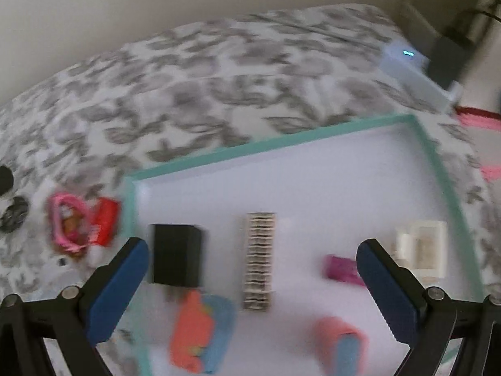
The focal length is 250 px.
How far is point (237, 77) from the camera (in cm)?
29.1
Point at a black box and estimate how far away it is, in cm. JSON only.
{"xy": [177, 254], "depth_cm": 18.3}
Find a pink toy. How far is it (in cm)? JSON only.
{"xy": [67, 221], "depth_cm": 21.4}
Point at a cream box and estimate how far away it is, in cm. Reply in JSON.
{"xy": [422, 246], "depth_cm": 15.9}
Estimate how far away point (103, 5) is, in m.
0.357
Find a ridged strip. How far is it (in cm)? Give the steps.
Pixel: (259, 262)
Opposite edges: (243, 261), (272, 262)
Apparent size = sqrt((272 - 243)^2 + (262 - 261)^2) = 29 px
Real size ≈ 2.2 cm
Distance = focal length * real size / apparent size = 250 * 2.2 / 29 = 19.0 cm
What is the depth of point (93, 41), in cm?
41.5
